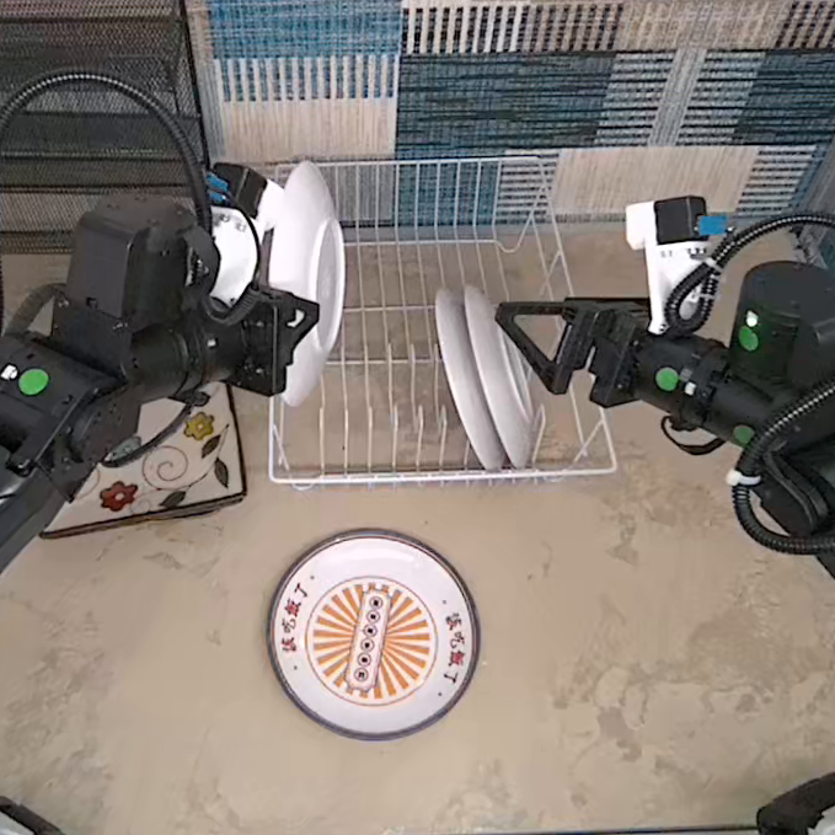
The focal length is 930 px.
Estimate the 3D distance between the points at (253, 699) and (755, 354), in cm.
54.9
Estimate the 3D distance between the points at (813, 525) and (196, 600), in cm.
59.2
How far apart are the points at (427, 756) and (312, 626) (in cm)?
15.4
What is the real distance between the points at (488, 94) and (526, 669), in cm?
64.3
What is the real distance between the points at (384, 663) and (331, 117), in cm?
62.8
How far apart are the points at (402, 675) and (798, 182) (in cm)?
82.4
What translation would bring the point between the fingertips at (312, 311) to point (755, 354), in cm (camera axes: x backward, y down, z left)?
15.1, 2.8, -26.7
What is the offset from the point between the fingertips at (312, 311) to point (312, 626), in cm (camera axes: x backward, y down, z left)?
-18.8, 29.9, 0.4
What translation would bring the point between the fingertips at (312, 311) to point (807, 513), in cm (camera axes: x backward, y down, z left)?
18.2, 11.6, -28.1
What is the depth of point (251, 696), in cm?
85.7
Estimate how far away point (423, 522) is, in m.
0.97
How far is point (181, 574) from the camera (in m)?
0.94
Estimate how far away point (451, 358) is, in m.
0.88
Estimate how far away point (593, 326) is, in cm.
61.7
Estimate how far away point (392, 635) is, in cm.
89.3
